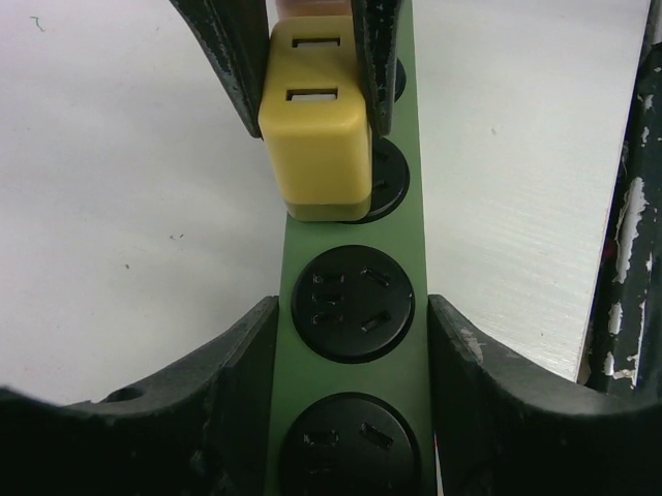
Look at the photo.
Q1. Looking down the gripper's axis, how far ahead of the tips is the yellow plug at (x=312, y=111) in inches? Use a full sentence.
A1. In the gripper's forward direction, the gap from the tips to the yellow plug at (x=312, y=111) measures 0.4 in.

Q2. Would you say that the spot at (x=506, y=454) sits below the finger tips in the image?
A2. Yes.

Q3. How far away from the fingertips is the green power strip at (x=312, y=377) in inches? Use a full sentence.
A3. The gap between the jaw tips and the green power strip is about 1.3 in.

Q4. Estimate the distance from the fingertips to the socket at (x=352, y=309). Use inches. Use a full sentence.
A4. The Euclidean distance from the gripper fingertips to the socket at (x=352, y=309) is 0.8 in.

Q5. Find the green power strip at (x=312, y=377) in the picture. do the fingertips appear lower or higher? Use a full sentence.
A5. In the picture, the fingertips appear higher than the green power strip at (x=312, y=377).

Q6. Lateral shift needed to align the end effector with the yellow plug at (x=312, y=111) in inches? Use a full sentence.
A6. Measured left/right from the fingertips, the yellow plug at (x=312, y=111) sits 0.4 in left.

